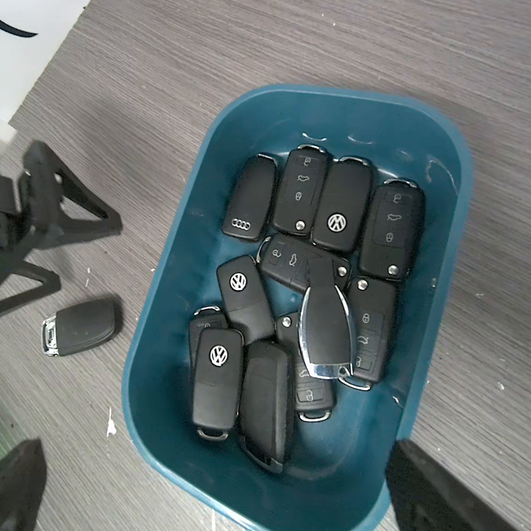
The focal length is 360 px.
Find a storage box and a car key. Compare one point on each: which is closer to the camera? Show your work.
Storage box: at (283, 511), depth ≈ 20.4 cm
Car key: at (80, 327), depth ≈ 31.5 cm
Depths: 20.4 < 31.5
Answer: storage box
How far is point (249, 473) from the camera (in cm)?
22.9
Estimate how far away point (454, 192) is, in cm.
19.8
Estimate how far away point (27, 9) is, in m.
0.423
